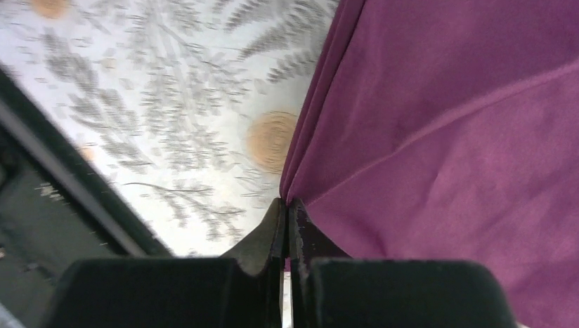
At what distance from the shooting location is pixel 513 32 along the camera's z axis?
0.498 feet

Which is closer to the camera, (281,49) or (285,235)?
(285,235)

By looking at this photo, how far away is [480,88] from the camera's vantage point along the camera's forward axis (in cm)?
15.8

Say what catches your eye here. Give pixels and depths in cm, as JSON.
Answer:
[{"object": "napkin", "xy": [466, 136], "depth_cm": 16.4}]

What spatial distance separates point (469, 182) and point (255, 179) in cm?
12.7

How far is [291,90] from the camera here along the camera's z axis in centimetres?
18.3

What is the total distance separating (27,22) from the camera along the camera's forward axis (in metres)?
0.20

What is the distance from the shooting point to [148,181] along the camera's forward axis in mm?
211

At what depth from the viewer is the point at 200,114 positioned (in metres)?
0.20

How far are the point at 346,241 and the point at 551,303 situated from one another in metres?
0.13

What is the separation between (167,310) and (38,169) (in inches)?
10.21

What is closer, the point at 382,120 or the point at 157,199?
the point at 382,120

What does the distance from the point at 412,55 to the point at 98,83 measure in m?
0.20

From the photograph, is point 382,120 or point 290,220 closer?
point 290,220

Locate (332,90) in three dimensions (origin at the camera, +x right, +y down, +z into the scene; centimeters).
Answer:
(2.3, -3.9, 16.1)

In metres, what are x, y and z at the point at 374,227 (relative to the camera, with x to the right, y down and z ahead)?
(0.051, 0.038, 0.183)

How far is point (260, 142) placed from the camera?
193 millimetres

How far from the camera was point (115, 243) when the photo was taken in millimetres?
228
